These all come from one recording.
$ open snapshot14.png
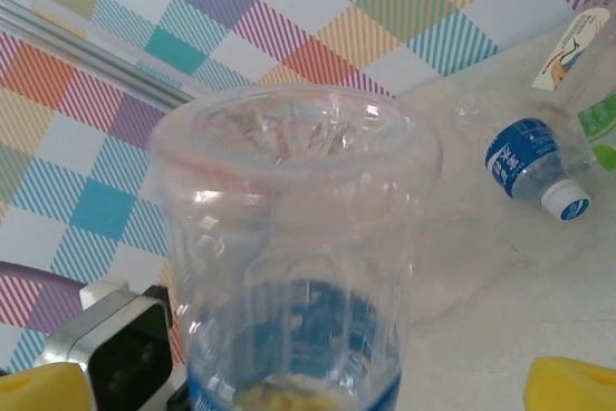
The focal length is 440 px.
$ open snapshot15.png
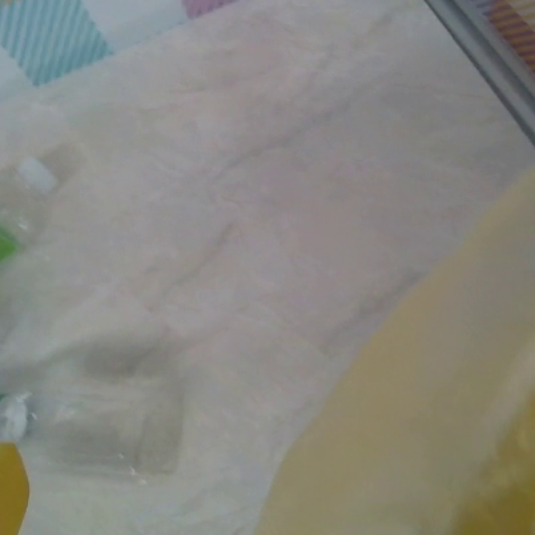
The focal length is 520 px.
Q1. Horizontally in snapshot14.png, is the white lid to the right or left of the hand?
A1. Right

